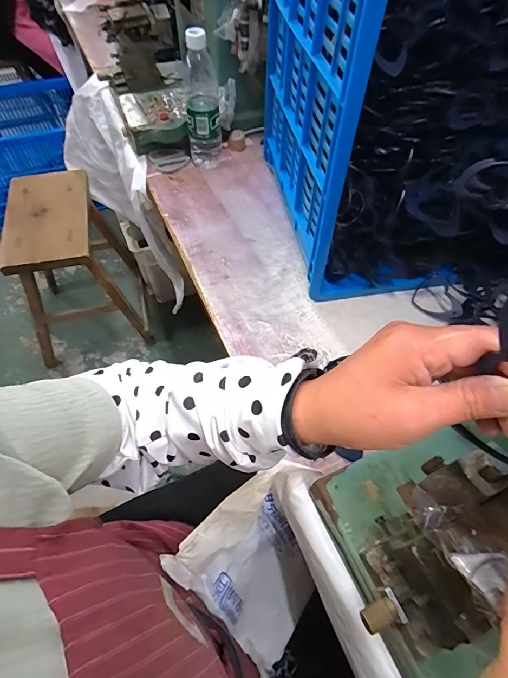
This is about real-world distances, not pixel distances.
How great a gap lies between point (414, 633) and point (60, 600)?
11.03 inches

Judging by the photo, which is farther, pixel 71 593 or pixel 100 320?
pixel 100 320

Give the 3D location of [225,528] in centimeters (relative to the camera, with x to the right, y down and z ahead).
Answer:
(-3.2, 20.7, 40.8)

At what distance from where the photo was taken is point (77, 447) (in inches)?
10.34

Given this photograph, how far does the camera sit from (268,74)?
26.38 inches

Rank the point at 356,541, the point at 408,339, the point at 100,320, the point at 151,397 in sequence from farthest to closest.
the point at 100,320 → the point at 356,541 → the point at 151,397 → the point at 408,339

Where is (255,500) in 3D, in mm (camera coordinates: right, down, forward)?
(1, 178, 410)

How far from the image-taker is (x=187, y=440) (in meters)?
0.275

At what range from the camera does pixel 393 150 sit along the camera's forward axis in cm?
54.6

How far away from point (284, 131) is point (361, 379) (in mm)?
588

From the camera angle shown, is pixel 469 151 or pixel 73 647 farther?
pixel 469 151

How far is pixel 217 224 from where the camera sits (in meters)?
0.696

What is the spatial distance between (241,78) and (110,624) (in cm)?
91.8

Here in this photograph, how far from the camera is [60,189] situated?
1.137 m

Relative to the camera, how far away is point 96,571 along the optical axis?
234 millimetres

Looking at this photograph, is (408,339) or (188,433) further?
(188,433)

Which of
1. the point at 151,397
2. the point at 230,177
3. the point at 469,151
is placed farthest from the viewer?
the point at 230,177

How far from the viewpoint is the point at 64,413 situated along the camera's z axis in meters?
0.263

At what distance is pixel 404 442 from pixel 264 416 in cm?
8.3

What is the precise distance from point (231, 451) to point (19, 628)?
0.460ft

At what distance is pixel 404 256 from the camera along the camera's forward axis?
1.815 feet

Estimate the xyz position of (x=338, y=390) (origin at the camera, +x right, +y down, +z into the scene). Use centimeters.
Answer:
(4.6, 2.8, 20.1)

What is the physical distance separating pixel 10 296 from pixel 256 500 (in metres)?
1.528
